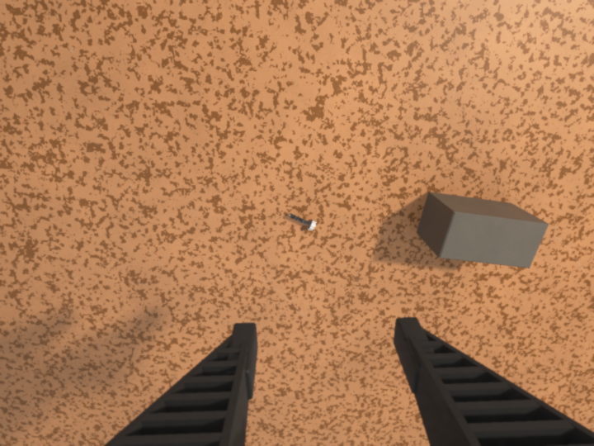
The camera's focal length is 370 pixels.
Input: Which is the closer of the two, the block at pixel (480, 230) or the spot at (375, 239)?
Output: the block at pixel (480, 230)
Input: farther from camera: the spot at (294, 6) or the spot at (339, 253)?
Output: the spot at (339, 253)
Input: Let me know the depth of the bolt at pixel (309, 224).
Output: roughly 24.1 cm
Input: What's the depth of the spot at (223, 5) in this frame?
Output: roughly 19.6 cm
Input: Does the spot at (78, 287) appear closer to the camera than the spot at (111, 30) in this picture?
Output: no
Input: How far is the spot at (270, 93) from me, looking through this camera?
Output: roughly 21.4 cm
